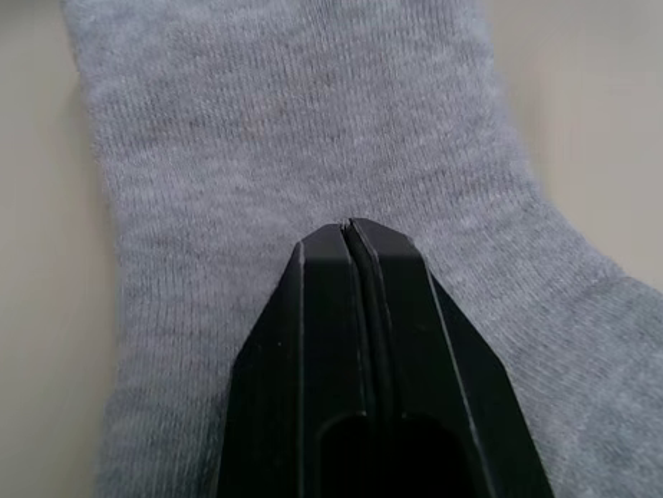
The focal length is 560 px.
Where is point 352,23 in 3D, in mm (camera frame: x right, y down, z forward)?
(4, -46, 112)

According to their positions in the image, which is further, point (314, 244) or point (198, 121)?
point (198, 121)

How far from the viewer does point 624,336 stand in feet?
0.270

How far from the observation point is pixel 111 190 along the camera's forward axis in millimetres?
102

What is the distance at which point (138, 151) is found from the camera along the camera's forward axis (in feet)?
0.344

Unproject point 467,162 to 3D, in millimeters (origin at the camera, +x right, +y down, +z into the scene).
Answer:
(24, -15, 101)

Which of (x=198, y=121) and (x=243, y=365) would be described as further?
(x=198, y=121)

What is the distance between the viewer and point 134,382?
7.9cm

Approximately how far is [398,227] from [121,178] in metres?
0.052

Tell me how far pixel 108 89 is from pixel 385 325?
77 millimetres

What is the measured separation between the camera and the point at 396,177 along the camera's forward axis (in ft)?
0.340

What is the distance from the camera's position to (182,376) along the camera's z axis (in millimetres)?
80

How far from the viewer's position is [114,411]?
7.8 cm

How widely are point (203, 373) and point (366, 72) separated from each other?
65 mm

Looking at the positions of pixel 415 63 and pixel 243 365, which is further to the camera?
pixel 415 63

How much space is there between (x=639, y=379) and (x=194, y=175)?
7.9 cm

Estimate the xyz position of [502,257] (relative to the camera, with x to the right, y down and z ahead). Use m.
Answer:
(0.029, 0.001, 0.097)

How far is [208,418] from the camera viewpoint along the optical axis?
75 mm

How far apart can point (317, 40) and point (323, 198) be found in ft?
0.112

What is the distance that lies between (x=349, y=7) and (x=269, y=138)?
3.2cm

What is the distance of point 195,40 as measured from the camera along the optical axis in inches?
4.49
